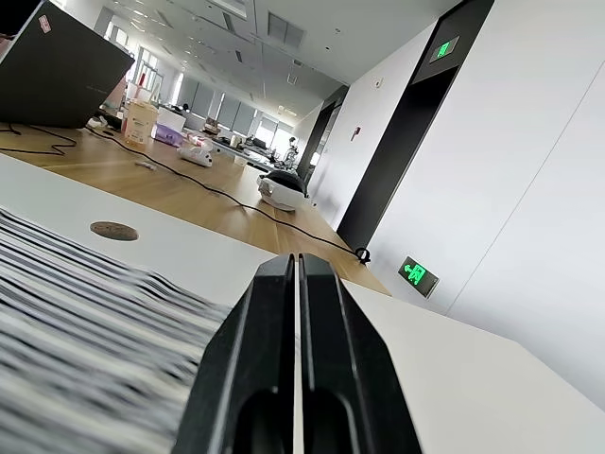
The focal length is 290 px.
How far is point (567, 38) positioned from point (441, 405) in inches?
68.78

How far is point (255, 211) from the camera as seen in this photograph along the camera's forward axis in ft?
2.421

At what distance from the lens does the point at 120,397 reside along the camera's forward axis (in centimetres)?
15.8

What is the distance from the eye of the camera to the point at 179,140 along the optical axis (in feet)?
3.850

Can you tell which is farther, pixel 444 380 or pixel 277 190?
pixel 277 190

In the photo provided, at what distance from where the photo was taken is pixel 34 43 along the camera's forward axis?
45.7 cm

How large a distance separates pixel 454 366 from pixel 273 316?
0.397 metres

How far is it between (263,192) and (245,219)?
0.992 ft

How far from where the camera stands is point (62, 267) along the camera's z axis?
0.784 feet

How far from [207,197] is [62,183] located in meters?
0.297

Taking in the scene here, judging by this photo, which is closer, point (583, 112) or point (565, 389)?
point (565, 389)

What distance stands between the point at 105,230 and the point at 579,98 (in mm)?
1615

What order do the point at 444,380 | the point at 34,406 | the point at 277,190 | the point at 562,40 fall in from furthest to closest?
1. the point at 562,40
2. the point at 277,190
3. the point at 444,380
4. the point at 34,406

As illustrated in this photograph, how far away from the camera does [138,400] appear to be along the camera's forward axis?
0.161 m

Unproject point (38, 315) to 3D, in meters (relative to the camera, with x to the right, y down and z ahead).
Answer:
(-0.170, 0.046, 0.184)

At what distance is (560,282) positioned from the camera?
3.186ft

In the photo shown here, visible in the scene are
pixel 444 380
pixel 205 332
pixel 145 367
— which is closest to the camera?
pixel 145 367

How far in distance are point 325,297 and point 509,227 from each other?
1.456 meters

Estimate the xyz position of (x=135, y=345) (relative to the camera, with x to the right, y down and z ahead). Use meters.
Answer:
(-0.111, 0.068, 0.194)

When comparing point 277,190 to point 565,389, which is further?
point 277,190

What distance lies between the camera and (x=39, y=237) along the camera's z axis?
10.27 inches

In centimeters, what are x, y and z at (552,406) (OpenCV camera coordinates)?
(34.1, 21.9, 38.3)

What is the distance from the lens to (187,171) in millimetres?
831
